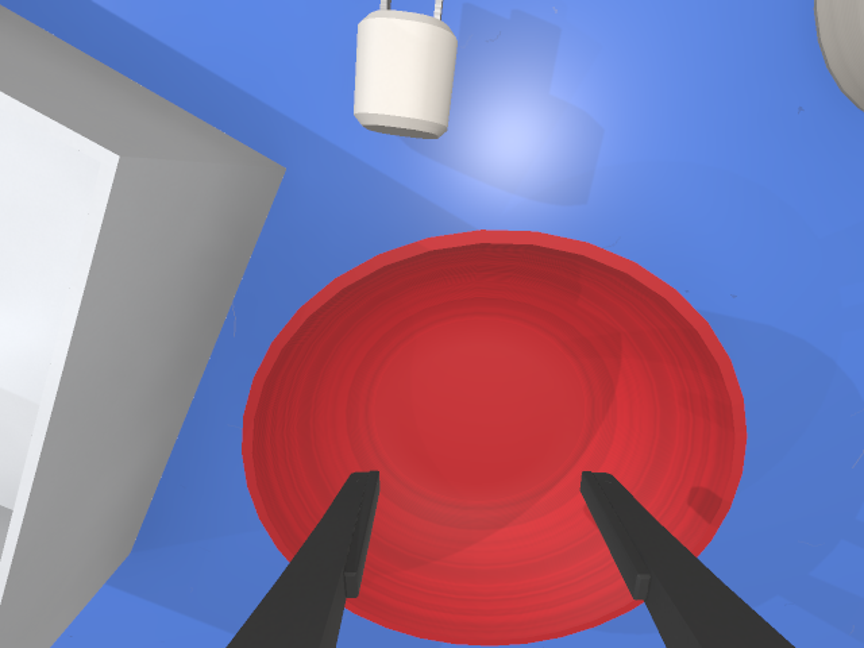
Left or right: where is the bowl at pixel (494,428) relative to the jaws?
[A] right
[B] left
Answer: [A] right
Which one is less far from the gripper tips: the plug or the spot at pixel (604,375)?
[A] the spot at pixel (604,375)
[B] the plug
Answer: [A] the spot at pixel (604,375)
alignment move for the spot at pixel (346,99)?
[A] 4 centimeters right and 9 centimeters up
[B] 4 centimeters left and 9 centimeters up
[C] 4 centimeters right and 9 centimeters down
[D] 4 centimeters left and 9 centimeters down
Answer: [B] 4 centimeters left and 9 centimeters up
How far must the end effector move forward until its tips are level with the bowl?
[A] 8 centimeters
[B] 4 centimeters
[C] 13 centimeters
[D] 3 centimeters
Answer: [B] 4 centimeters
